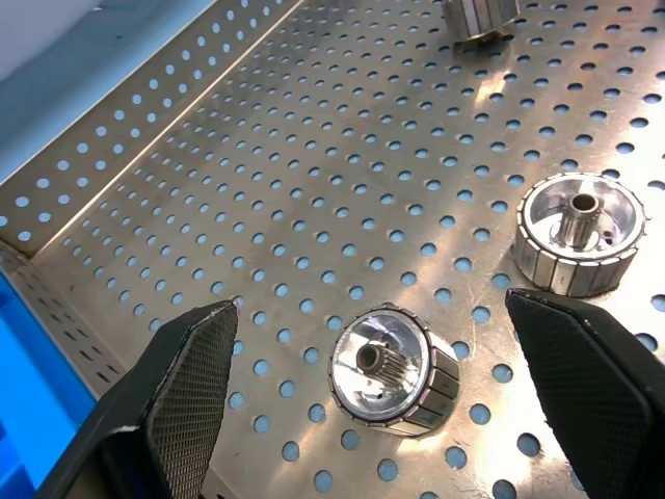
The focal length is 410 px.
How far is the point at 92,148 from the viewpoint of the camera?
25.1cm

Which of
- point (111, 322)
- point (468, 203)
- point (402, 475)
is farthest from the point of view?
point (111, 322)

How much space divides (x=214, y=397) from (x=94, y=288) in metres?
0.168

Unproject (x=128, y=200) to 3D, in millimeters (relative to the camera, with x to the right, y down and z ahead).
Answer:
(-126, -36, 248)

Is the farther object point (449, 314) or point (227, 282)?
point (227, 282)

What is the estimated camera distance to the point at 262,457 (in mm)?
141

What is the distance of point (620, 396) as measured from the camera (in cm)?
6.3

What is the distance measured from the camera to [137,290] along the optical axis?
0.205 m

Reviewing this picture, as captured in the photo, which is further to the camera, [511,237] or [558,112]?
[558,112]

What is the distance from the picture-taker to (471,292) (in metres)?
0.150

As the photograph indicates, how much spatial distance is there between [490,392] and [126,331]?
0.531ft

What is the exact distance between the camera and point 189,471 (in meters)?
0.071

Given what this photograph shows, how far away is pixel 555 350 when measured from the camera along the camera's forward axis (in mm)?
82

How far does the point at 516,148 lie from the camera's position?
0.581 ft

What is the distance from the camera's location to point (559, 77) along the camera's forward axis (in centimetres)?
19.0

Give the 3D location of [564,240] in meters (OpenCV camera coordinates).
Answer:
(0.073, -0.006, 0.128)

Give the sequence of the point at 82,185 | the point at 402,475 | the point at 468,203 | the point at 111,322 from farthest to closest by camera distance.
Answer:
the point at 82,185 > the point at 111,322 > the point at 468,203 > the point at 402,475

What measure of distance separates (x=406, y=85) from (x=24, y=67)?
422mm

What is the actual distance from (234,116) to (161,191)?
6.6cm

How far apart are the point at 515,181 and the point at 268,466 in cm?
14.7

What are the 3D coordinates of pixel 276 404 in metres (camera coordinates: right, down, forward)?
(-0.021, 0.054, 0.150)
